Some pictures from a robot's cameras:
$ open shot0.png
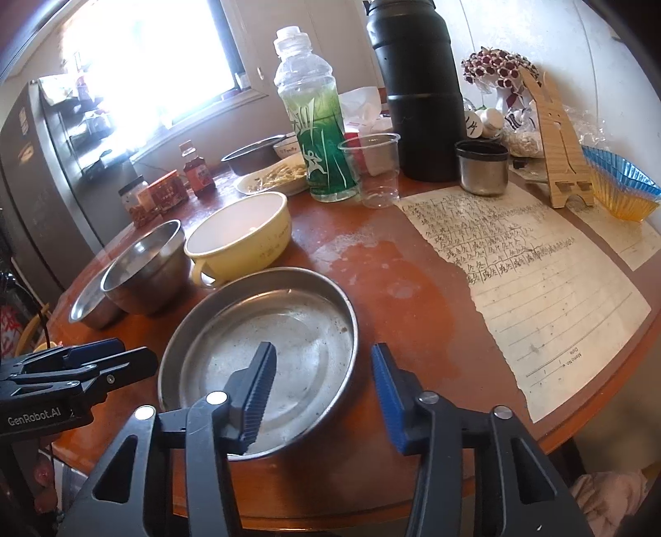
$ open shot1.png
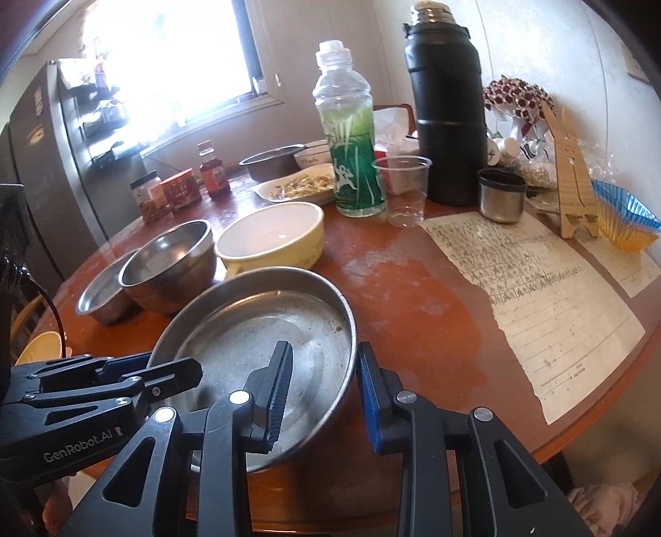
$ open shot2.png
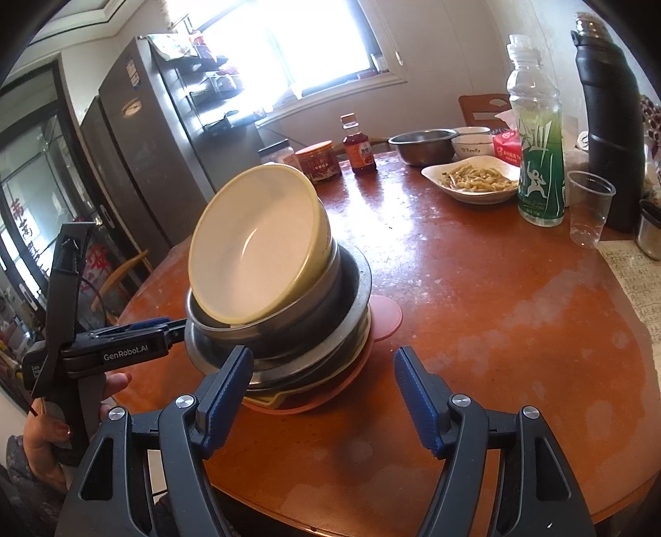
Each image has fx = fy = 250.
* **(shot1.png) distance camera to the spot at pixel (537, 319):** 0.145 m
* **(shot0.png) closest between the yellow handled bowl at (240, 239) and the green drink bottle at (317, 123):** the yellow handled bowl
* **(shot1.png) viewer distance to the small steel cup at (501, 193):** 0.226 m
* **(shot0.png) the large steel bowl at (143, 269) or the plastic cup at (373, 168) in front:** the large steel bowl
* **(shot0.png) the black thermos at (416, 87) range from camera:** 0.214 m
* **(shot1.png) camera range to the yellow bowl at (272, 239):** 0.281 m
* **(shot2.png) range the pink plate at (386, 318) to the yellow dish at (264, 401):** 0.103 m
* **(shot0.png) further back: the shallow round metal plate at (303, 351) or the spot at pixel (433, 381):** the shallow round metal plate at (303, 351)
